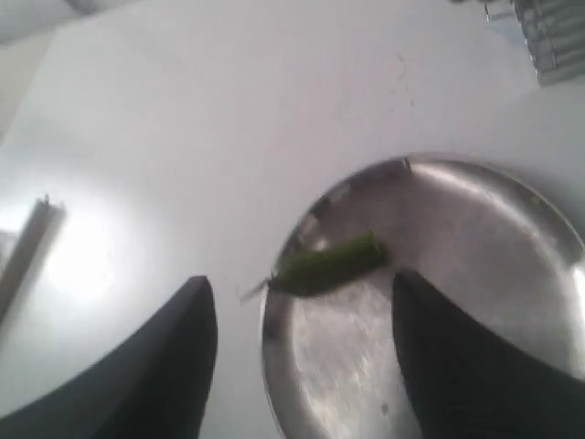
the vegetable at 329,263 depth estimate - 382 millimetres
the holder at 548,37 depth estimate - 381 millimetres
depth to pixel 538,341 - 292 millimetres
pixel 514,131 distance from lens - 366 millimetres
